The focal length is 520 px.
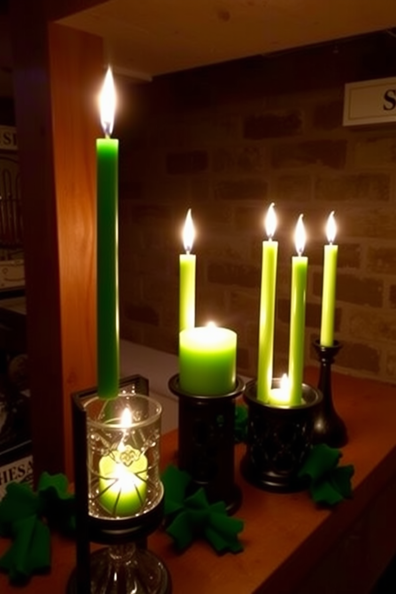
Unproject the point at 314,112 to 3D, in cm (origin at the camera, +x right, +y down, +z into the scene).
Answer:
(30, -48, 135)

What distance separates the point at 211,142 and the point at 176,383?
1.09m

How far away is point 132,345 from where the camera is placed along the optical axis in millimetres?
1842

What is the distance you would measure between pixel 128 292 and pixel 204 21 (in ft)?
3.85

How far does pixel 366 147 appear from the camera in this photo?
4.17 feet

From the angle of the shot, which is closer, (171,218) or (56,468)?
(56,468)

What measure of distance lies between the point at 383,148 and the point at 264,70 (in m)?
0.40

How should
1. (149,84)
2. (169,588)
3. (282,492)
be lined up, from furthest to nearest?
(149,84)
(282,492)
(169,588)

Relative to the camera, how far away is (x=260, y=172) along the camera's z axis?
1.48m

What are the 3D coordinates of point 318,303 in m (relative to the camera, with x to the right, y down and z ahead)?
(0.33, 0.02, 1.43)

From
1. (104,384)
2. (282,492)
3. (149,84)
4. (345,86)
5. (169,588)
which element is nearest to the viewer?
(104,384)

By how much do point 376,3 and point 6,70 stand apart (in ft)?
2.68

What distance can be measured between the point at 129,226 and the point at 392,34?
102 cm

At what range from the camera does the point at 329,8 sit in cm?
76

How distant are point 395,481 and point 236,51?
2.87 feet

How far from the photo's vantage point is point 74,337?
2.96ft

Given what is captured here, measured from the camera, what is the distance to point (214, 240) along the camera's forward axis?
1.62 m

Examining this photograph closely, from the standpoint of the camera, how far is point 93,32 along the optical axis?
86 centimetres

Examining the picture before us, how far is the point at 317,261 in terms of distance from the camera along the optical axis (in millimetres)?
1407

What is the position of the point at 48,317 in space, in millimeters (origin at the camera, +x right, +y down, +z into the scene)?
(-257, 36, 901)

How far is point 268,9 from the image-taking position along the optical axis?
0.76 metres

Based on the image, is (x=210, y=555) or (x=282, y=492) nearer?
(x=210, y=555)

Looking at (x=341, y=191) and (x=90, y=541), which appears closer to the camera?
(x=90, y=541)
